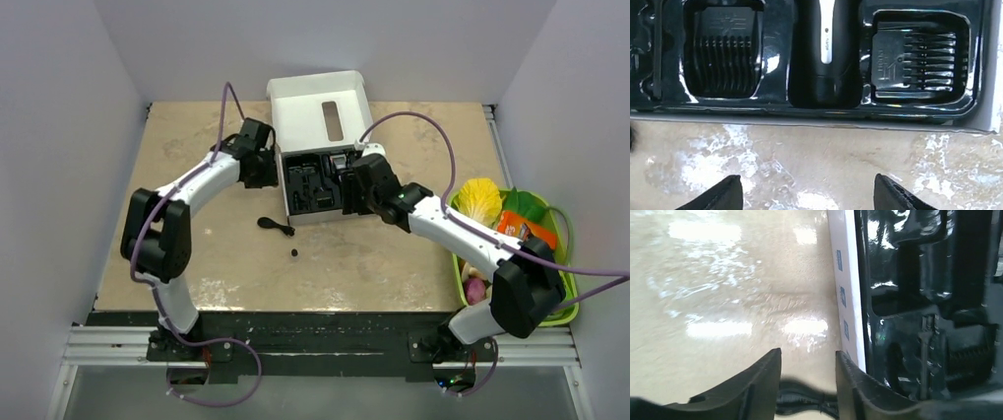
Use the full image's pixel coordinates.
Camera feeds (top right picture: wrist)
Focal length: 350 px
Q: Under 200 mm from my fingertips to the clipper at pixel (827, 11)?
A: yes
